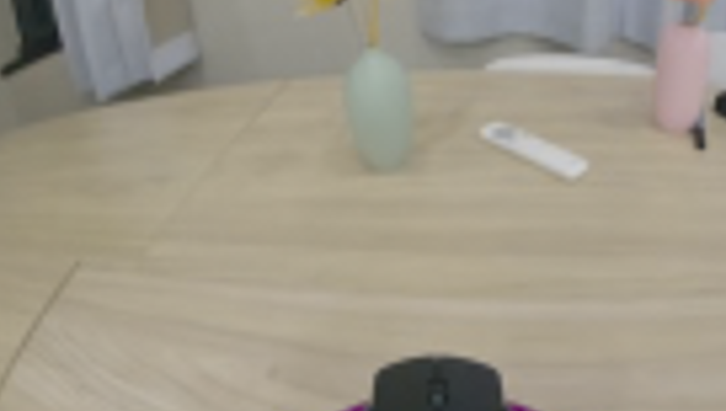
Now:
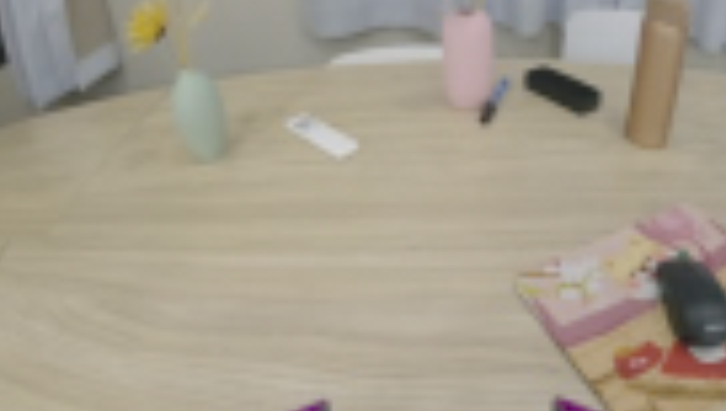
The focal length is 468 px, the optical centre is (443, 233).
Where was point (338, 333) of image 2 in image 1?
[667, 401]
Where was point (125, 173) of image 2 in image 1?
[258, 179]
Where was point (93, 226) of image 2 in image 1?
[226, 249]
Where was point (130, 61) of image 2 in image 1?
[214, 52]
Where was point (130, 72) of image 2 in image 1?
[210, 65]
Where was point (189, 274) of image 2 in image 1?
[421, 327]
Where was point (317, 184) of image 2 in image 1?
[554, 209]
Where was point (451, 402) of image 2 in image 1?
out of view
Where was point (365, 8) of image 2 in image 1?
[493, 12]
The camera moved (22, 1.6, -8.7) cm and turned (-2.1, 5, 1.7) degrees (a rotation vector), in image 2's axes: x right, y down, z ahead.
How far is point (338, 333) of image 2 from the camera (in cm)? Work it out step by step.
Match in image 1: (667, 401)
Lens distortion: too large to triangulate
Depth: about 38.3 cm
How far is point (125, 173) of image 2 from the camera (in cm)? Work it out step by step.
Match in image 1: (258, 179)
Lens distortion: too large to triangulate
Depth: about 59.2 cm
